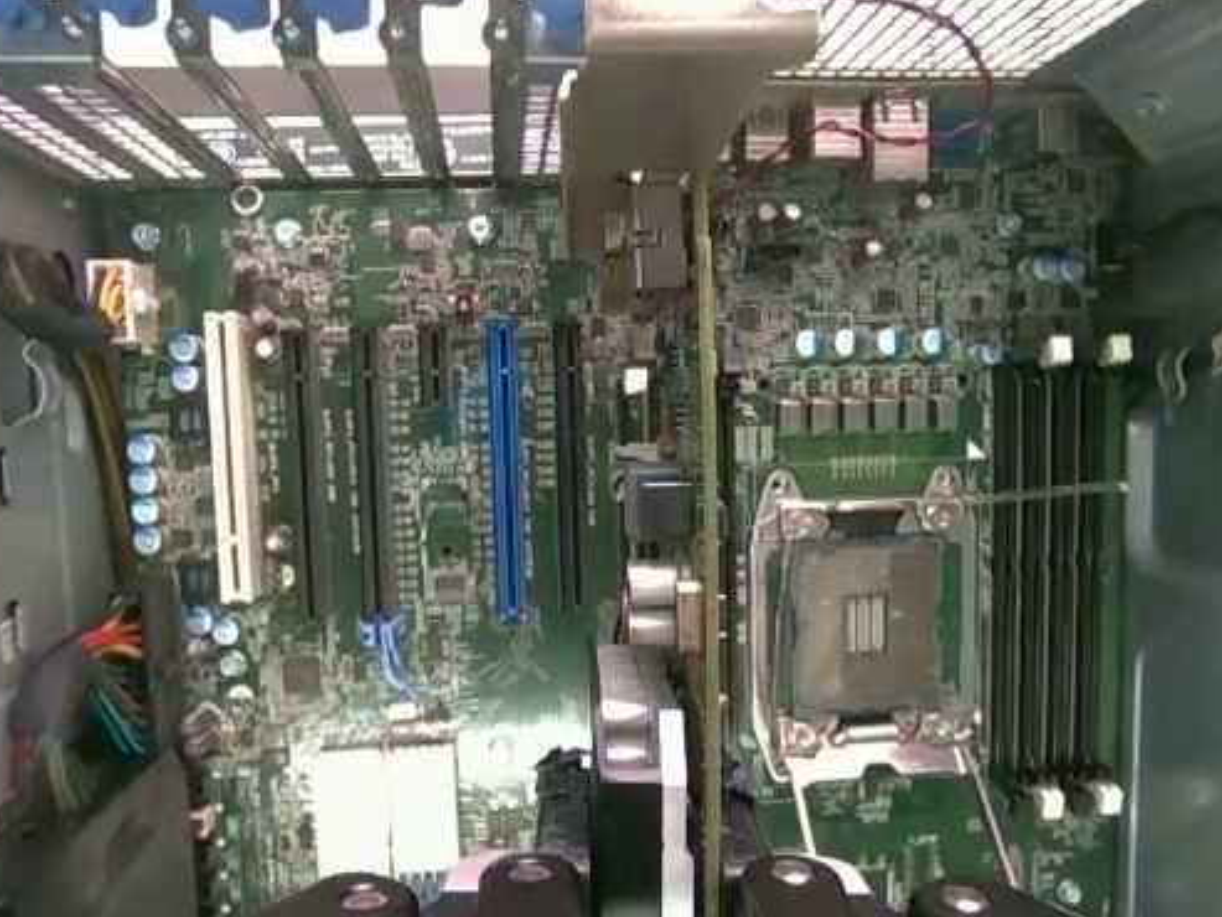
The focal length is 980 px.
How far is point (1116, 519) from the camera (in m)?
0.325
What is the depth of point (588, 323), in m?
0.304
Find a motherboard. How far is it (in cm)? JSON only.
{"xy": [395, 410], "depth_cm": 30.1}
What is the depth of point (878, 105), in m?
0.278
